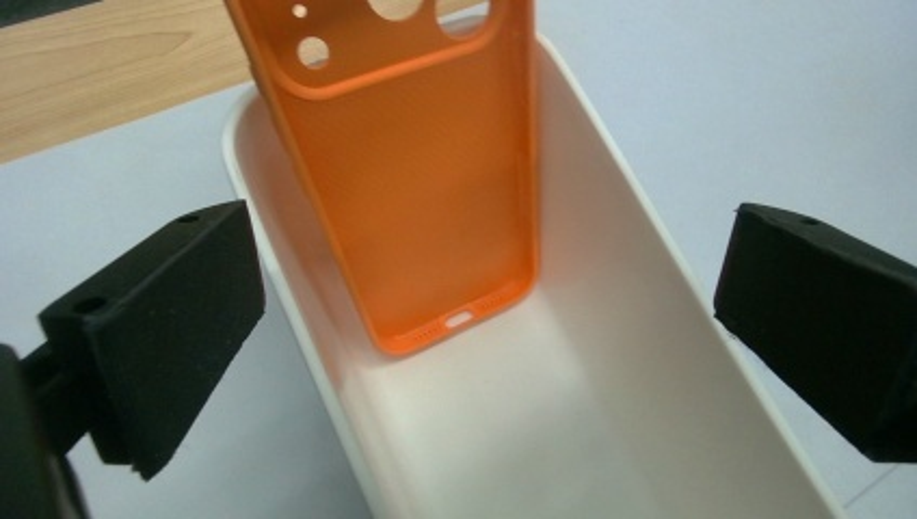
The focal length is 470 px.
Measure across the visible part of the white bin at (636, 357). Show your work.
True size ~ 9.6 cm
Opposite edges: (323, 402), (672, 251)
Size in pixels = sqrt((672 - 323)**2 + (402 - 251)**2) = 380 px
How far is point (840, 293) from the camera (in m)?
0.069
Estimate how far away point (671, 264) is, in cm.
12.6
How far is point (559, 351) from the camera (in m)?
0.203
